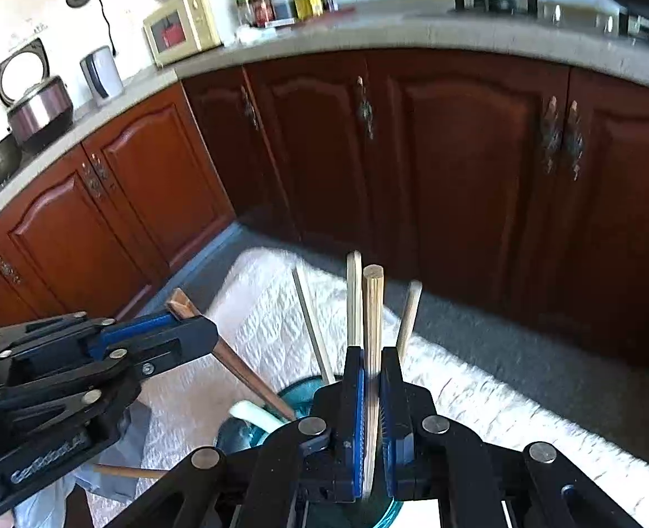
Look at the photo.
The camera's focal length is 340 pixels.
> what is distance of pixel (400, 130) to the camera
Around 68.9 cm.
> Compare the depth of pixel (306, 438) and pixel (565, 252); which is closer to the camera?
Pixel (306, 438).
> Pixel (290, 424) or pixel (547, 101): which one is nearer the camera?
Pixel (290, 424).
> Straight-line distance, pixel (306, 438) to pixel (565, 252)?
Around 74.4 cm.
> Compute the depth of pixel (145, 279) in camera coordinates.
Around 122.1 cm.
